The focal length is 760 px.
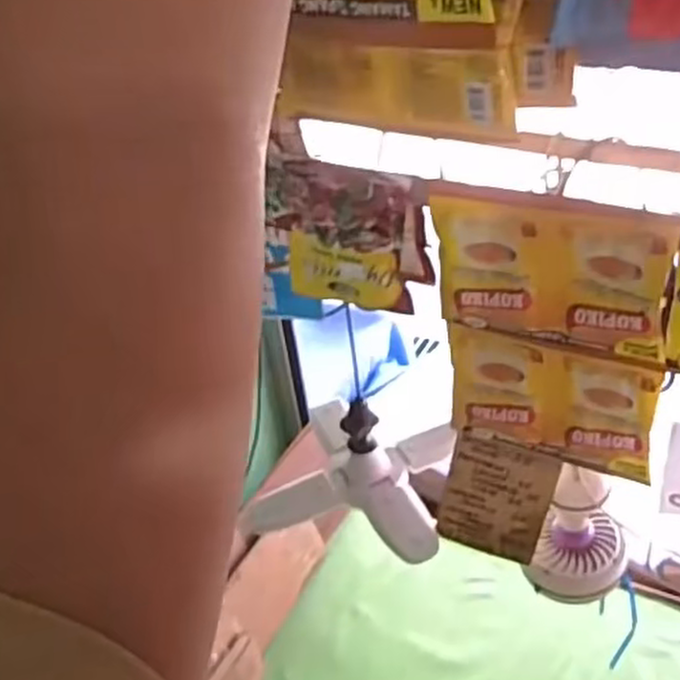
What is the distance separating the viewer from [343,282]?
576mm

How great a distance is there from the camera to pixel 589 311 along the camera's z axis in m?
0.49

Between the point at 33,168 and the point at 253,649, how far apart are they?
44.62 inches

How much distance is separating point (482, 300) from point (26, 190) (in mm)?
417

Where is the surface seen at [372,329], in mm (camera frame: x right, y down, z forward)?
(90, -27, 1967)

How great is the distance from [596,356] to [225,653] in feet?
2.73

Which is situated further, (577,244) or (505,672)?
(505,672)

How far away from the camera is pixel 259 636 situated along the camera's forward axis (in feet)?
4.01

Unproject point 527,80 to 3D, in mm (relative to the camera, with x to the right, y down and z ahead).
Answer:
(106, -146, 415)

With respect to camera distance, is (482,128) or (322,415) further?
(322,415)

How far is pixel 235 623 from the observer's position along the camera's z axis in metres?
1.18

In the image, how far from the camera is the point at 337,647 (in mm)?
1252

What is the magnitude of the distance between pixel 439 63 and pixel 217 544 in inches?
13.51

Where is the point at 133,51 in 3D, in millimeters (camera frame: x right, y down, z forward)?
(-38, -54, 146)

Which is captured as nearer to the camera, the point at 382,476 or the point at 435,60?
the point at 435,60

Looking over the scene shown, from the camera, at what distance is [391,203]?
1.717ft

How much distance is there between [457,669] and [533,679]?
0.12 m

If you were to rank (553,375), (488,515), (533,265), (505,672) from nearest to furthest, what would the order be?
(533,265)
(553,375)
(488,515)
(505,672)

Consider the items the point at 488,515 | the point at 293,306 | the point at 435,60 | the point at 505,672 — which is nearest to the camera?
the point at 435,60

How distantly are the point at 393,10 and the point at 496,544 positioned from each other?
0.75 m

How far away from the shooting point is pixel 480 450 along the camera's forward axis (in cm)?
90.4

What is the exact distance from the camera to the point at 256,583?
1239mm

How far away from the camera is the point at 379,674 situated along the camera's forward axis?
1.22 metres
